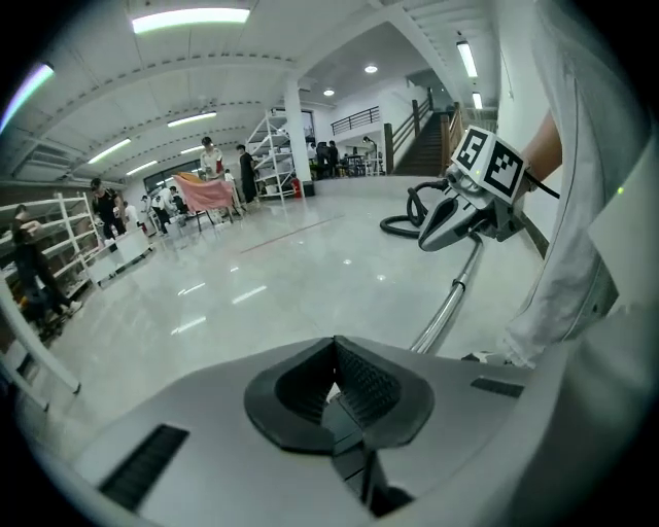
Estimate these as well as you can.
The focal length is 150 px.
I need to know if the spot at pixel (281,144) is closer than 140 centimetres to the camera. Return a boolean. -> False
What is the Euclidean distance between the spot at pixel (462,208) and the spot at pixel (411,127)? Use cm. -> Approximately 556 centimetres.
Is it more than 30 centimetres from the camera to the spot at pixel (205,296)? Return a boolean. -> True
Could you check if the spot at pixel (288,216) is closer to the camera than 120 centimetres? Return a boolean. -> False
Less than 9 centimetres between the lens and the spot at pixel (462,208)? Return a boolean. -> False
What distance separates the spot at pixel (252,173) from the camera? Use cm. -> Approximately 415 centimetres.
